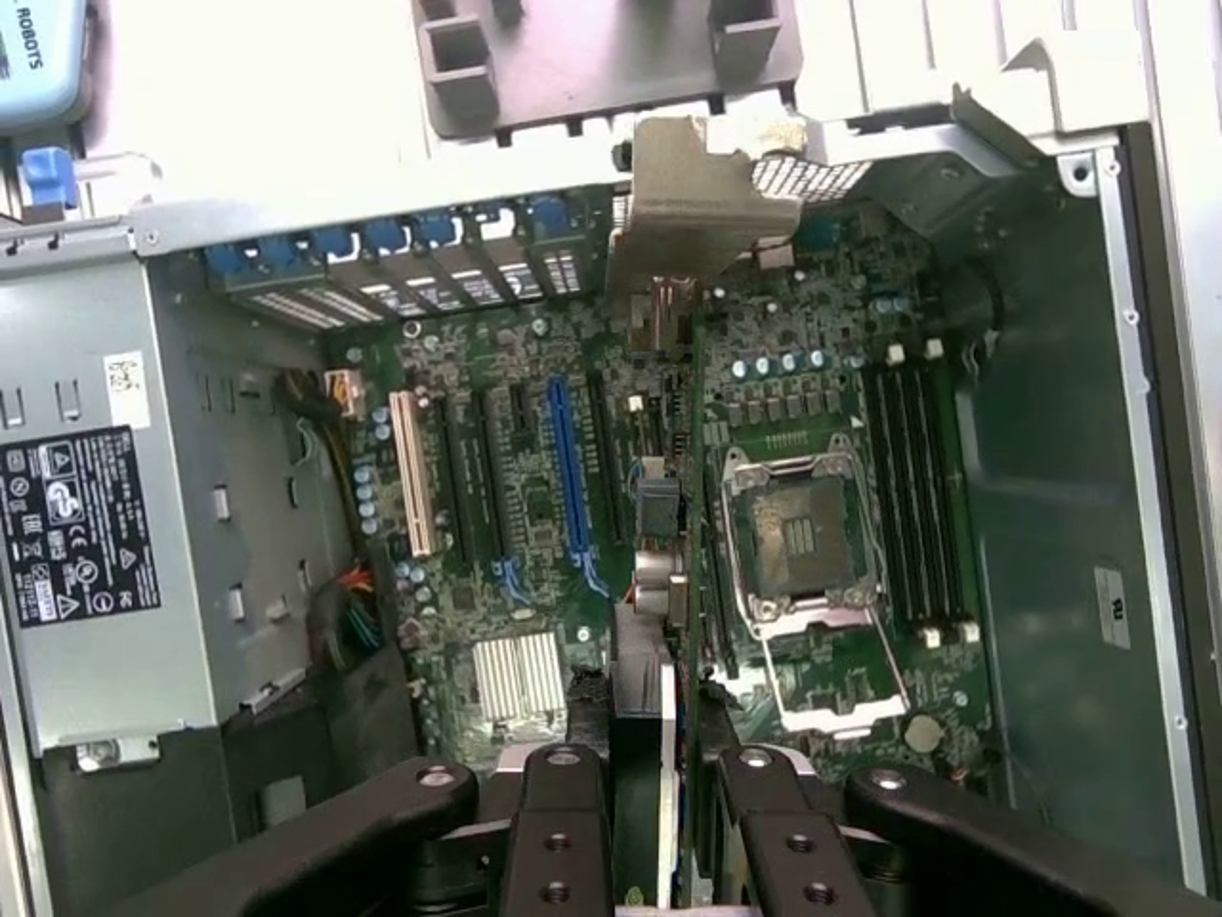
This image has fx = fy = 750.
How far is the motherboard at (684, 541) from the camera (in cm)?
39.8
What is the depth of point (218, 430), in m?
0.289
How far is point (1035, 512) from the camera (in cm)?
33.3
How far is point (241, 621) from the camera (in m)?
0.284
